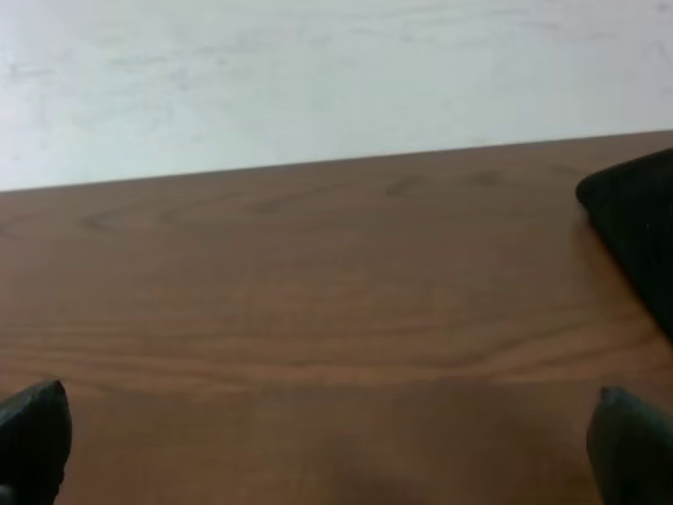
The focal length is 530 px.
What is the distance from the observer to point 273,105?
1.941 ft

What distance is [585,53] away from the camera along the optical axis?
540 mm

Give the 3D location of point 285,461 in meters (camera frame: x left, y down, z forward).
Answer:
(0.028, 0.113, 0.290)

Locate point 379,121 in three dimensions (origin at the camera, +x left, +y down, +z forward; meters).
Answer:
(-0.049, -0.148, 0.594)

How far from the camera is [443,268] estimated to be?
1.374ft

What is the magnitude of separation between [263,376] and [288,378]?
17 mm

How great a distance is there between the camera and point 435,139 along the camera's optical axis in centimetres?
60.0

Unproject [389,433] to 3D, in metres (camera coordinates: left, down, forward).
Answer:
(-0.029, 0.100, 0.296)

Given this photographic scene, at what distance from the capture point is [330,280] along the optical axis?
0.425 m

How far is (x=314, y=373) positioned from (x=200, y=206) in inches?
11.35

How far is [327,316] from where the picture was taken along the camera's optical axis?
1.274ft

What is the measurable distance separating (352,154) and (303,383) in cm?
34.6

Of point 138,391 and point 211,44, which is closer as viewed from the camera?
point 138,391

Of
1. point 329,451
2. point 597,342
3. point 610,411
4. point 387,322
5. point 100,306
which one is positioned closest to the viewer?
point 610,411

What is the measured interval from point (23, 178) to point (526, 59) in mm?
620

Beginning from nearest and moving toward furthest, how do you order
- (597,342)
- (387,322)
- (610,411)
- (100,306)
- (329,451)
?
1. (610,411)
2. (329,451)
3. (597,342)
4. (387,322)
5. (100,306)

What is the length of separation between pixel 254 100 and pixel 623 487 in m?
0.563

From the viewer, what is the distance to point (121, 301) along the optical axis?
1.427 ft

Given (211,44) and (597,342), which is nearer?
(597,342)

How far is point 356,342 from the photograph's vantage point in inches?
14.22

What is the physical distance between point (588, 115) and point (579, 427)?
40.5cm

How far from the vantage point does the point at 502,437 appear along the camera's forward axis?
0.935ft

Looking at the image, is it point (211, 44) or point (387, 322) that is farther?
point (211, 44)
